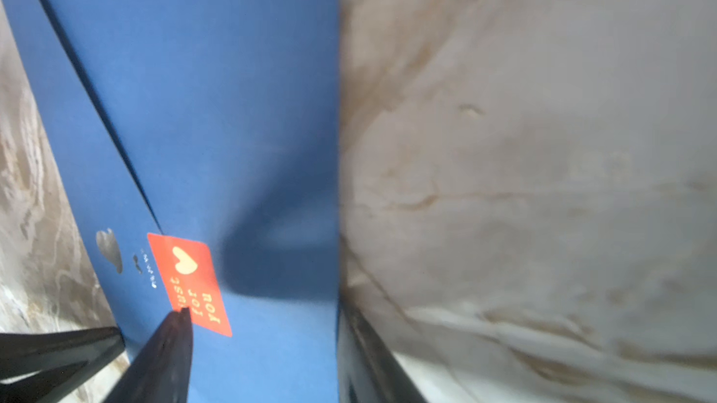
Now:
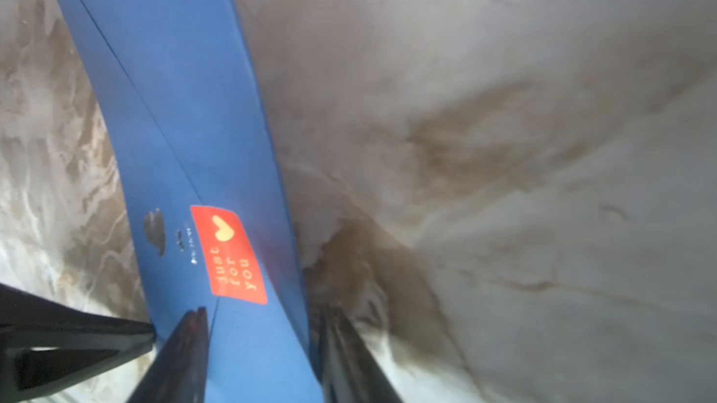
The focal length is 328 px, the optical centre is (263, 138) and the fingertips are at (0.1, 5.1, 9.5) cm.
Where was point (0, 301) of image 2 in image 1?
out of view
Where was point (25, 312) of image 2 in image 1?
out of view
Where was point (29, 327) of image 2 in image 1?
out of view
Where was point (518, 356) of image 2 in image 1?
[426, 275]
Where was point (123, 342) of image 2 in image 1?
[88, 352]
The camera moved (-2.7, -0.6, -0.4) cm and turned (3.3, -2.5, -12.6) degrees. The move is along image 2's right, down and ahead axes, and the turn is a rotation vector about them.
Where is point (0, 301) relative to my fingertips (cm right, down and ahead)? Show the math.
Same point in image 1: out of view, so can't triangulate
Estimated depth ≈ 13.6 cm
Right of the camera ≈ -11.0 cm
Down from the camera ≈ 6.3 cm
From the fingertips = (right, down, depth) - fingertips = (-11.0, 6.3, 13.6) - (0.1, 5.1, 9.5) = (-11.1, 1.2, 4.1) cm
Is that point where the fingertips would close? no
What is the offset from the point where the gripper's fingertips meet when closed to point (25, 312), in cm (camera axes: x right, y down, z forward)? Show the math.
Same point in image 1: out of view, so can't triangulate
Estimated depth ≈ 13.7 cm
Right of the camera ≈ -10.0 cm
Down from the camera ≈ 6.8 cm
From the fingertips = (right, down, depth) - fingertips = (-10.0, 6.8, 13.7) - (0.1, 5.1, 9.5) = (-10.1, 1.7, 4.2) cm
Is that point where the fingertips would close? no
